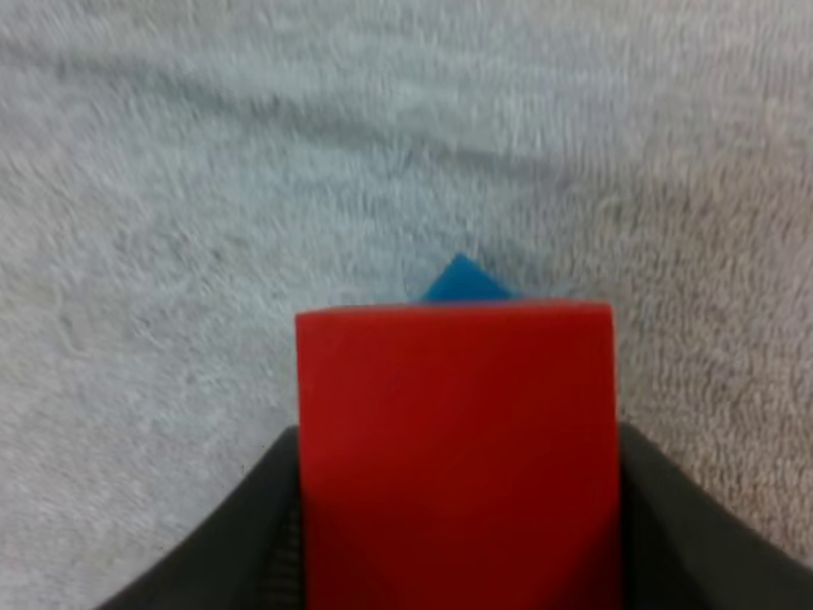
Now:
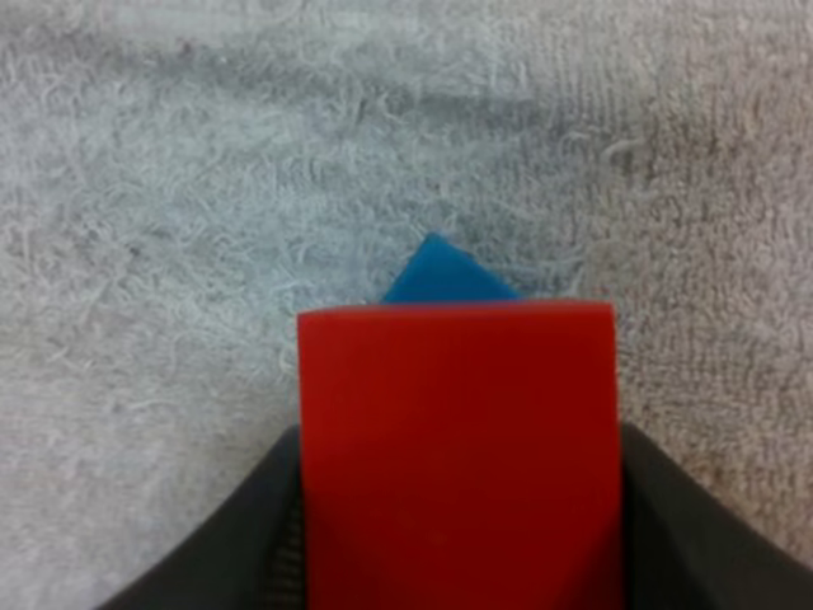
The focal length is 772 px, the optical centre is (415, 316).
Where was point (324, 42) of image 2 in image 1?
[383, 104]
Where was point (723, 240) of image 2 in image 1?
[691, 280]
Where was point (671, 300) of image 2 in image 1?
[647, 325]
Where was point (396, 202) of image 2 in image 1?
[430, 231]
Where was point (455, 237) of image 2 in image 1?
[476, 262]
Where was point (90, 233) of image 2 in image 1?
[182, 237]
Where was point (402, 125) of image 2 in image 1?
[439, 171]
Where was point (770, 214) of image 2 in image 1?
[730, 262]
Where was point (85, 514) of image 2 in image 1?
[153, 466]
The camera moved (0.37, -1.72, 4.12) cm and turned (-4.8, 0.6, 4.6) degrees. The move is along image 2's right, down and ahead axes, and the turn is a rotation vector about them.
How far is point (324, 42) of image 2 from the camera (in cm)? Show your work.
Same point in image 1: (383, 104)
Lens distortion: small
With the camera's turn undone = (383, 104) rotated by (4.8, -0.6, -4.6) degrees = (354, 36)
Disparity in x = 354 - 324 = 30 px
Pixels from centre = 354 - 415 = -61 px
Depth = (focal length * move right - pixels from centre * move ahead) / disparity = (772 * 0.37 - (-61) * 4.12) / 30 = (285.64 - (-251.32)) / 30 = 536.96 / 30 = 17.9 cm
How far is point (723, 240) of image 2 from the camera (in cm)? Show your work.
Same point in image 1: (691, 280)
Lens distortion: small
With the camera's turn undone = (691, 280) rotated by (4.8, -0.6, -4.6) degrees = (678, 193)
Disparity in y = 193 - 240 = -47 px
Pixels from centre = 193 - 316 = -123 px
Depth = (focal length * move down - pixels from centre * move ahead) / disparity = (772 * (-1.72) - (-123) * 4.12) / (-47) = (-1327.84 - (-506.76)) / (-47) = -821.08 / (-47) = 17.5 cm
